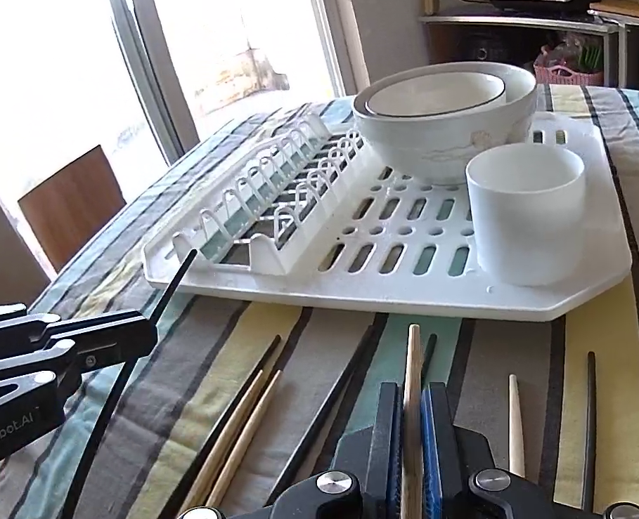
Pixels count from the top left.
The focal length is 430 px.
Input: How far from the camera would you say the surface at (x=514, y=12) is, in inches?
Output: I'd estimate 44 in.
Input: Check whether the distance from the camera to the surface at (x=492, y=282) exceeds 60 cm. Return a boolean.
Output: False
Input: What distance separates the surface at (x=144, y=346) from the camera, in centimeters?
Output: Close to 19 cm.
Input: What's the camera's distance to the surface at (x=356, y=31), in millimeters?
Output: The depth is 1310 mm.
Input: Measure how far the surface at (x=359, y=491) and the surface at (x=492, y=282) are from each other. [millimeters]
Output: Looks like 186 mm.
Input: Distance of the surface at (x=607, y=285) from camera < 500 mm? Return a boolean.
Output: True
